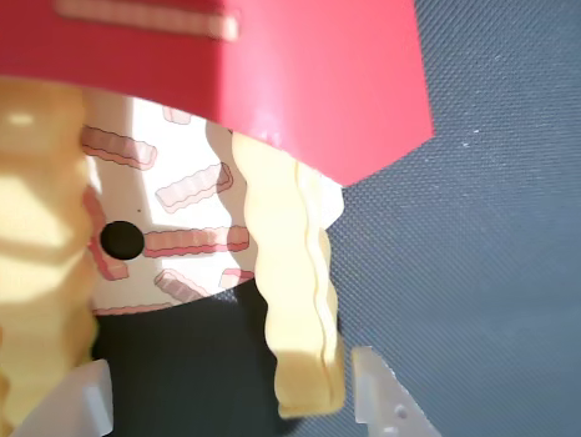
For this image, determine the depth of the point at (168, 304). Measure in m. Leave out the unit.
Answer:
0.130
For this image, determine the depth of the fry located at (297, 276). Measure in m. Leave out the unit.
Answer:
0.110
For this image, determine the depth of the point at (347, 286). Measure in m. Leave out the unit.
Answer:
0.136
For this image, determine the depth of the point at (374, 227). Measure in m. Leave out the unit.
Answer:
0.132
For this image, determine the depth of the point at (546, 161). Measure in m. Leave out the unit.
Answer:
0.126
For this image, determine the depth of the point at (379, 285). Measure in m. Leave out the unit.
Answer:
0.135
